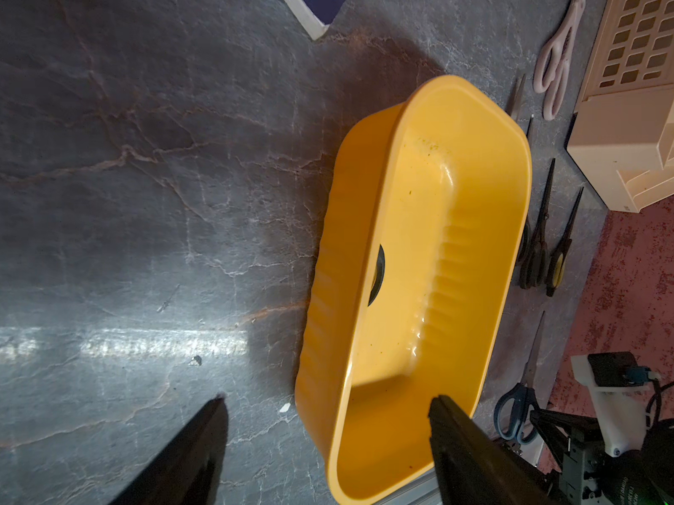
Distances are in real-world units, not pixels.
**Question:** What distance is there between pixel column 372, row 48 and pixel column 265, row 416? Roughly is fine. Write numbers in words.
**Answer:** Twenty-five centimetres

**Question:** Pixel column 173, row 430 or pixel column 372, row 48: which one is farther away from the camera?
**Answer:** Pixel column 372, row 48

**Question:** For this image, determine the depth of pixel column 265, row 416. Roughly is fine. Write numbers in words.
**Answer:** Twenty centimetres

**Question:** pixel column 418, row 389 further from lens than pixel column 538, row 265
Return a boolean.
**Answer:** False

